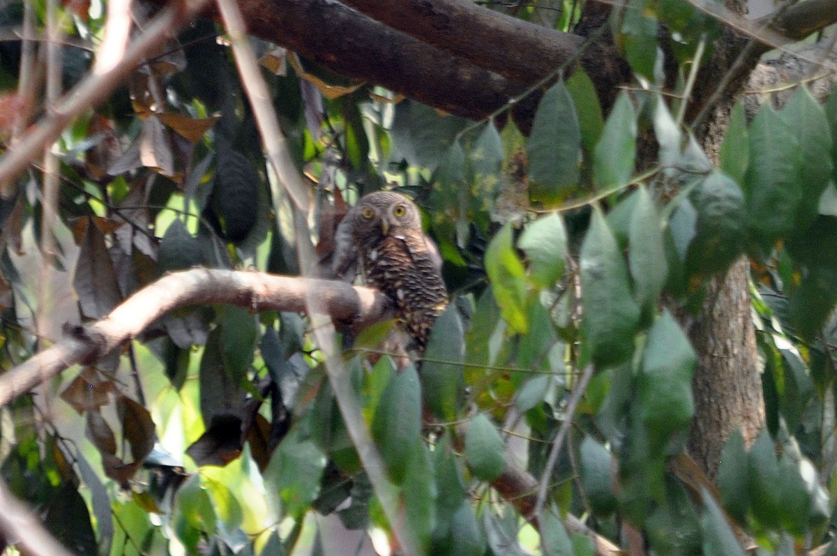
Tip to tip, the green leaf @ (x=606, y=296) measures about 0.5 ft.
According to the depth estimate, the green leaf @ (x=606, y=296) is 4.0 ft from the camera.
